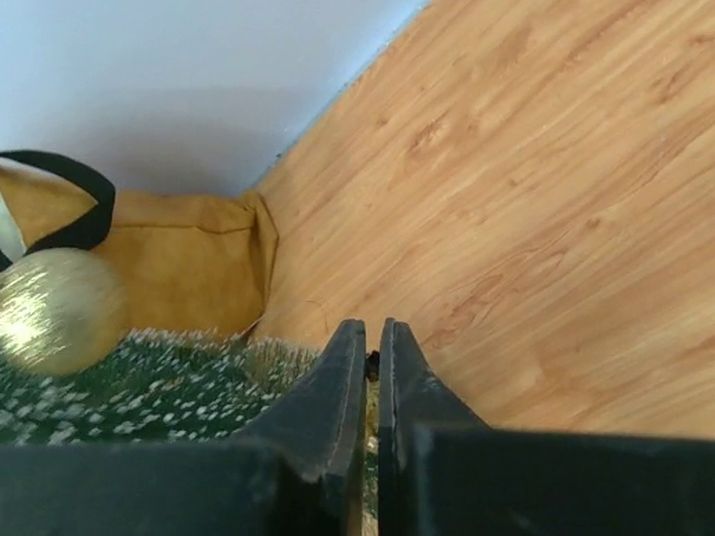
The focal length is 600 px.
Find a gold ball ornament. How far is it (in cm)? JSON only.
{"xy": [60, 306], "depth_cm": 17.0}
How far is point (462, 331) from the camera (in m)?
0.477
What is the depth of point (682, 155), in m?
0.386
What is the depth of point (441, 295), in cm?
50.4
